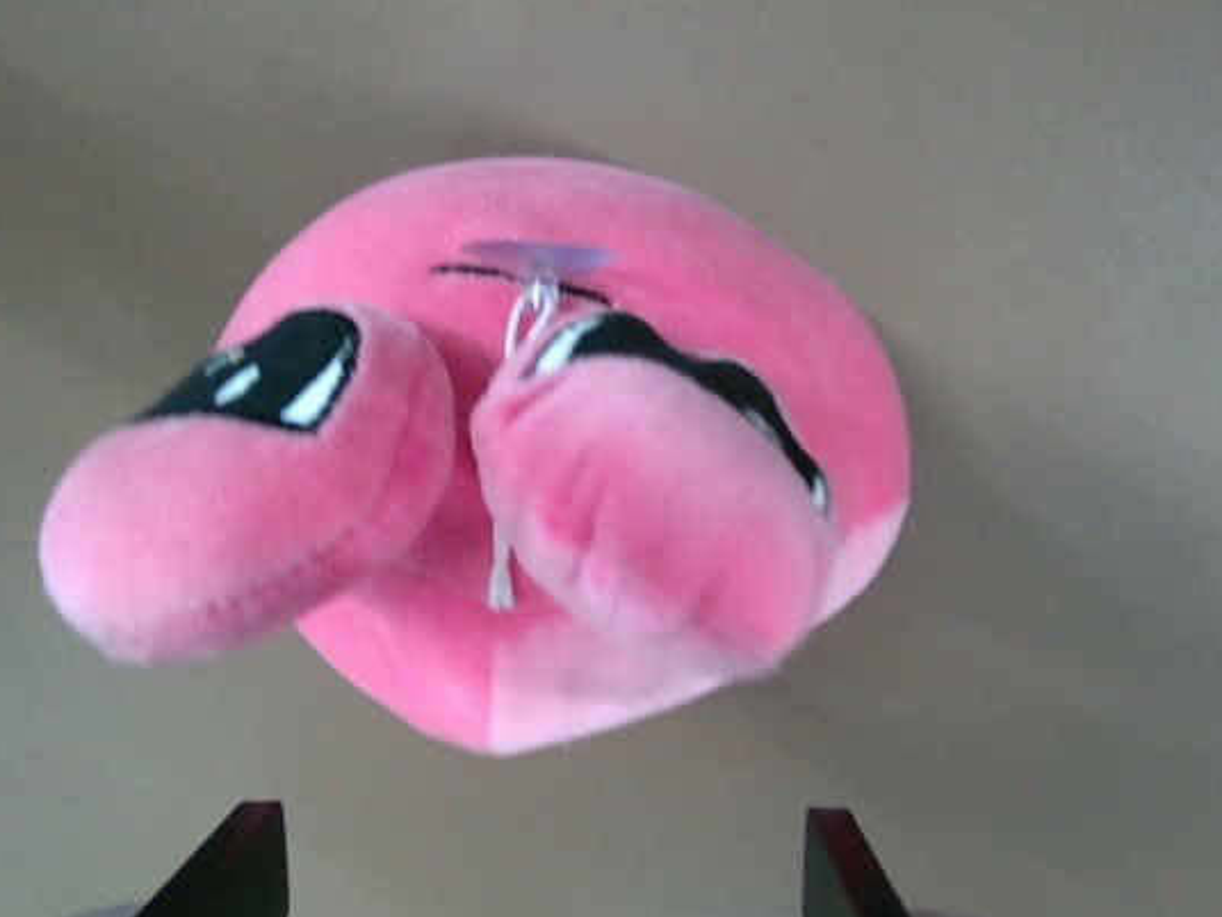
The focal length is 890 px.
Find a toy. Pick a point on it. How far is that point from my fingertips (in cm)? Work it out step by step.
Where the fingertips would meet: at (556, 829), depth ≈ 16.4 cm
Toy: at (559, 532), depth ≈ 11.0 cm
Forward = object depth − fingertip depth = 11.0 − 16.4 = -5.4 cm
Right of the fingertips ≈ 0.4 cm
Down from the fingertips ≈ -5.7 cm
Distance = √(forward² + right² + down²) = √((-5.4)² + 0.4² + (-5.7)²) = 7.9 cm
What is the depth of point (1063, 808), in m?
0.340
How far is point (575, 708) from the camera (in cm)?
16.9
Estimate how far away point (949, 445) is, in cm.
29.0
